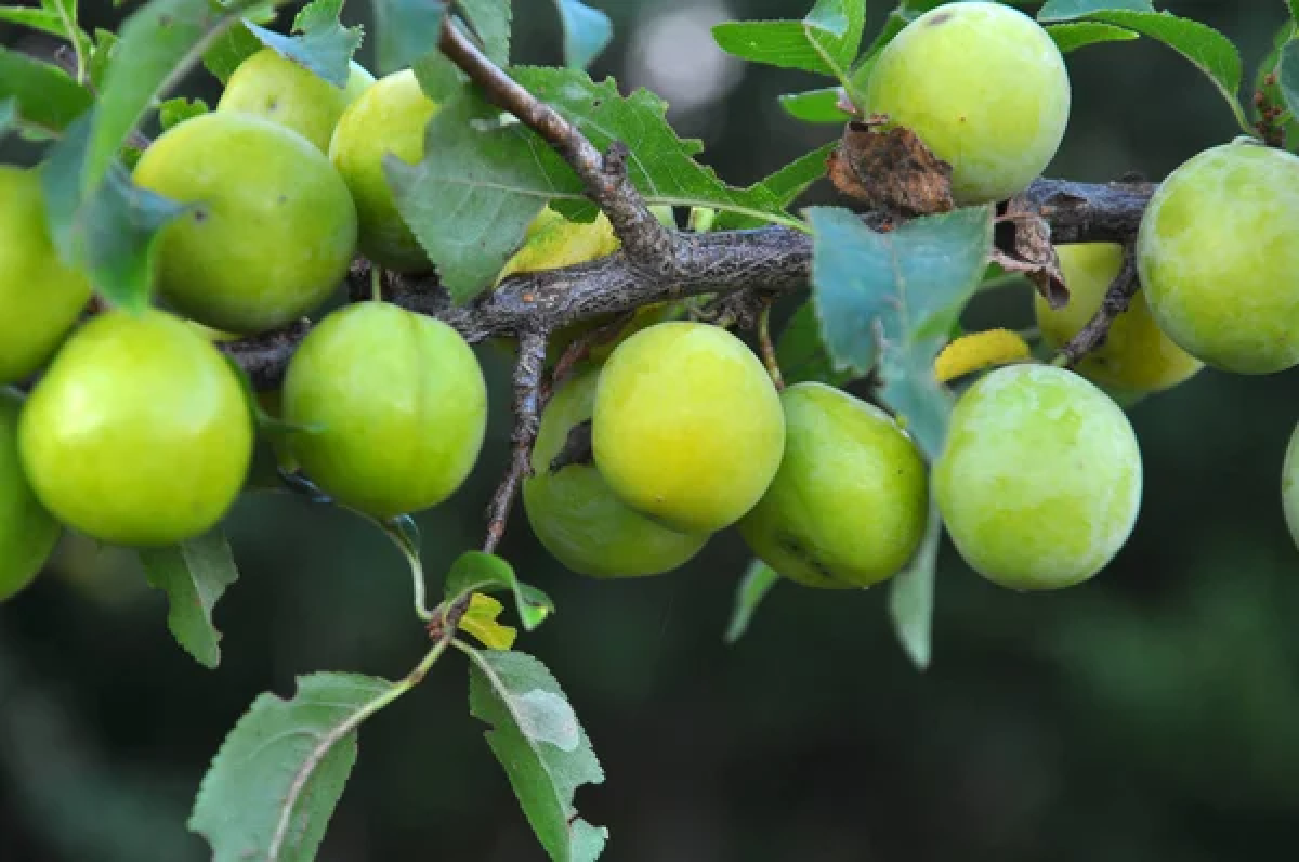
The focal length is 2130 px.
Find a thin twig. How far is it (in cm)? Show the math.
Location: (1105, 312)
Edge pixels: (1068, 367), (1135, 250)
Size in the image = sqrt((1135 - 1068)^2 + (367 - 250)^2) = 135 px
True size: about 2.3 cm
Distance = focal length * true size / size in the image = 2130 * 2.3 / 135 = 36.3 cm
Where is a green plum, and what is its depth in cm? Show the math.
Location: (137, 432)
Edge pixels: (124, 312), (148, 544)
Size in the image = sqrt((148 - 124)^2 + (544 - 312)^2) = 233 px
True size: about 3.0 cm
Distance = focal length * true size / size in the image = 2130 * 3.0 / 233 = 27.4 cm
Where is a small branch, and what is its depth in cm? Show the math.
Location: (574, 154)
Edge pixels: (444, 24), (676, 263)
Size in the image = sqrt((676 - 444)^2 + (263 - 24)^2) = 333 px
True size: about 4.9 cm
Distance = focal length * true size / size in the image = 2130 * 4.9 / 333 = 31.3 cm
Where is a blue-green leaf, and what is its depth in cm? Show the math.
Location: (897, 302)
Edge pixels: (893, 232), (929, 455)
Size in the image = sqrt((929 - 893)^2 + (455 - 232)^2) = 226 px
True size: about 3.0 cm
Distance = focal length * true size / size in the image = 2130 * 3.0 / 226 = 28.3 cm
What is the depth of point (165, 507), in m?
0.278
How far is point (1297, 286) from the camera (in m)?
0.339
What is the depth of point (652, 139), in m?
0.335
